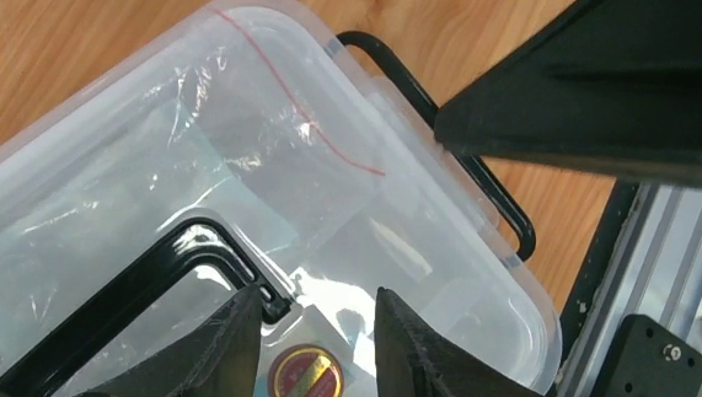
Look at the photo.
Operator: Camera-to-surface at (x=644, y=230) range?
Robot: 38.2 centimeters
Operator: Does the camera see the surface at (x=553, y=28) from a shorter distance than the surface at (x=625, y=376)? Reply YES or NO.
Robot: YES
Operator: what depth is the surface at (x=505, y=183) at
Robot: 34.6 centimeters
